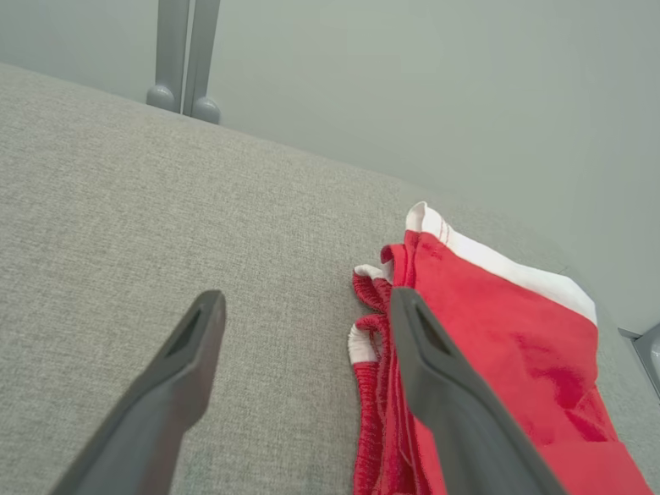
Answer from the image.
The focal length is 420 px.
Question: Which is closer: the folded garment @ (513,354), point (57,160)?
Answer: Checking the folded garment @ (513,354) against point (57,160), the one with less depth is the folded garment @ (513,354).

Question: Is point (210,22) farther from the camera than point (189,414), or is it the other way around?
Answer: Ranking point (210,22) and point (189,414) by depth, the farther comes out as point (210,22).

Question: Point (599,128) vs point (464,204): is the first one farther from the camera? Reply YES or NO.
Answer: YES

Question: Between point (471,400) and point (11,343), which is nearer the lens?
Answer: Between point (11,343) and point (471,400), the one more in the foreground is point (471,400).

